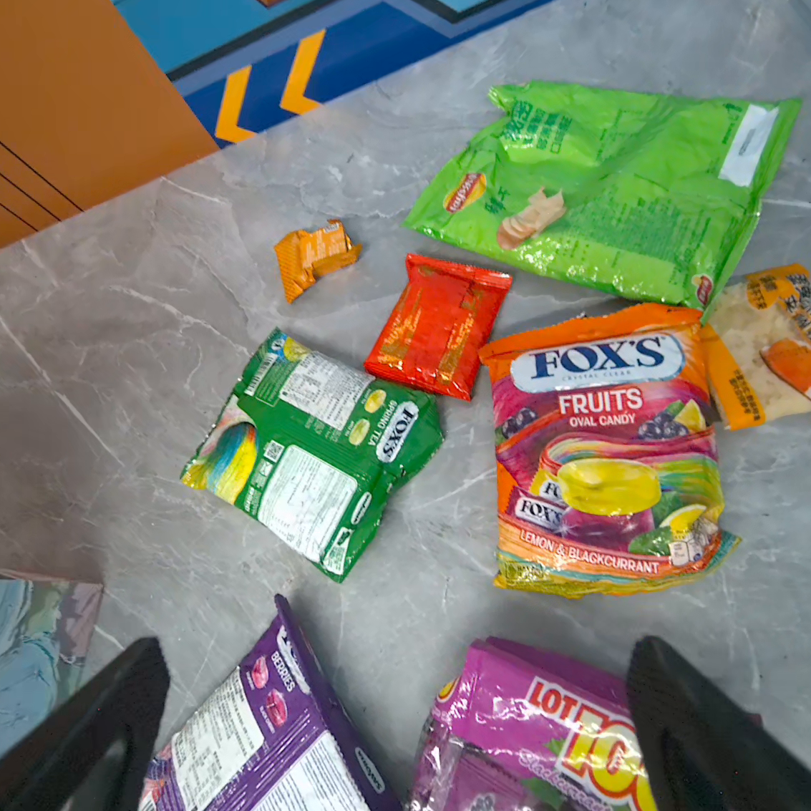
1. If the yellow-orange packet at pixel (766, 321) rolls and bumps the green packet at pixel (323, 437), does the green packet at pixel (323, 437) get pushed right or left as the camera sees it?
Left.
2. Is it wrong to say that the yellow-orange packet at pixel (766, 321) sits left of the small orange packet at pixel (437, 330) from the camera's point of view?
Yes.
